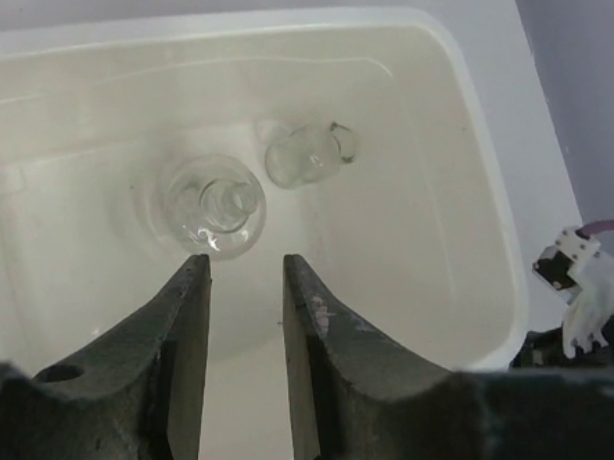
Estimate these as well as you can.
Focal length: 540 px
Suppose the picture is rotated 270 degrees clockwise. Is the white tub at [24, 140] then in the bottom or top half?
bottom
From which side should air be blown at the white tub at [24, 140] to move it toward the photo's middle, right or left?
left
